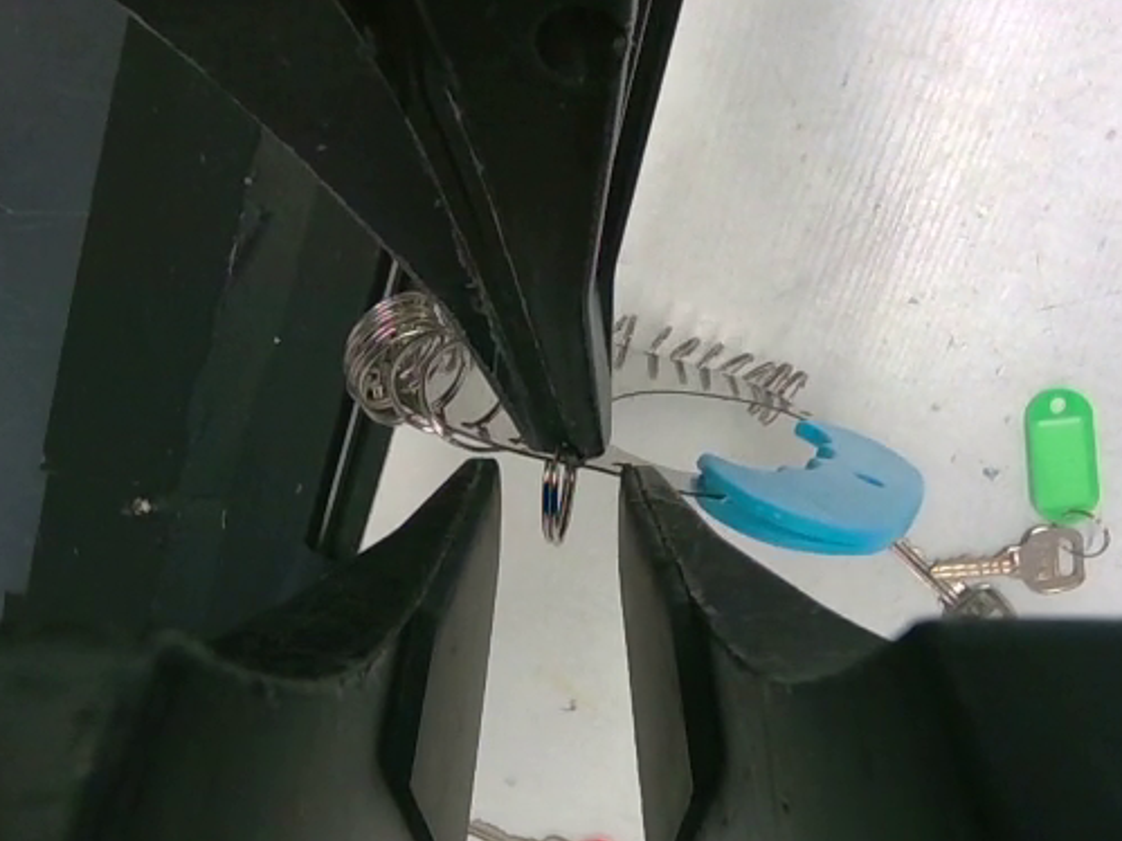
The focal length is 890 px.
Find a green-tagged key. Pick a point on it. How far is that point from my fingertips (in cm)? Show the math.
Where the fingertips would meet: pixel (557, 484), depth ~ 14.9 cm
Green-tagged key: pixel (1062, 448), depth ~ 31.3 cm
Ahead = object depth - fingertip depth = 31.3 - 14.9 = 16.4 cm
Right of the fingertips ~ 17.7 cm
Down from the fingertips ~ 0.8 cm
Straight-line distance = sqrt(ahead**2 + right**2 + down**2) = sqrt(16.4**2 + 17.7**2 + 0.8**2) = 24.1 cm
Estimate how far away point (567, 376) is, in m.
0.12
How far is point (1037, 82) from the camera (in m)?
0.30
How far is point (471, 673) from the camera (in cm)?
11.2
